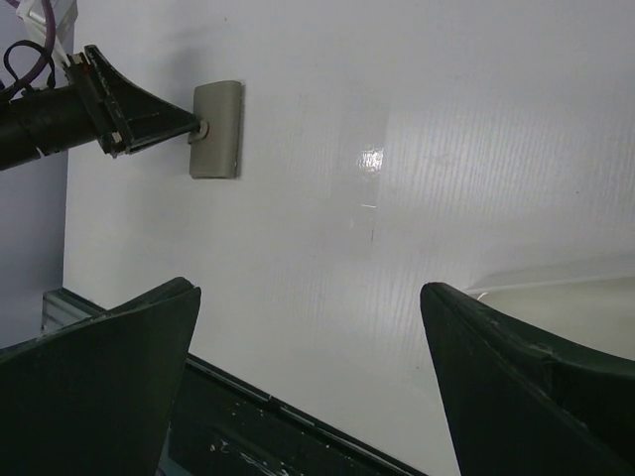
Of the two, the spot at pixel (289, 121) and the spot at pixel (592, 20), which is closest to the camera?
the spot at pixel (592, 20)
Can you estimate how far the spot at pixel (122, 363) is from the spot at pixel (285, 250)? Answer in mm.
314 mm
how about the spot at pixel (122, 363), is it farther than 200 mm from the camera
(yes/no)
no
Identify the one closer to the camera: the spot at pixel (123, 445) or the spot at pixel (297, 45).
the spot at pixel (123, 445)
